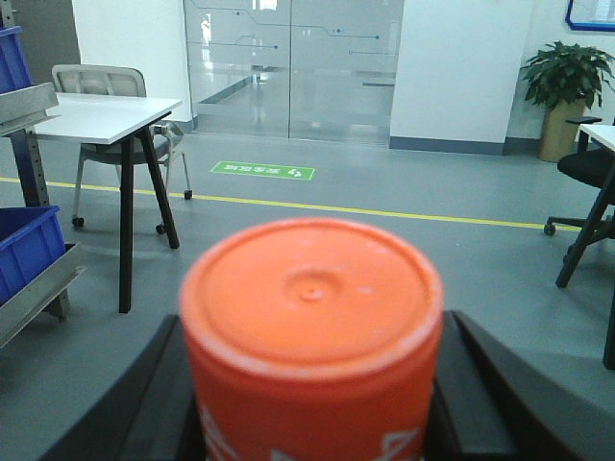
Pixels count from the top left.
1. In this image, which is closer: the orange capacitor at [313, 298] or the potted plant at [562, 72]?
the orange capacitor
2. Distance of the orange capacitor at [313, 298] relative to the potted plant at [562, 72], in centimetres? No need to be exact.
422 cm
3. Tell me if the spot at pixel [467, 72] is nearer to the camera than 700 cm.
yes
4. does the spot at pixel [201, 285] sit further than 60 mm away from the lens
yes
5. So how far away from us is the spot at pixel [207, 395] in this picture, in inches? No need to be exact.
3 in
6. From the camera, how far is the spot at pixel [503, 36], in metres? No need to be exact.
3.71 m
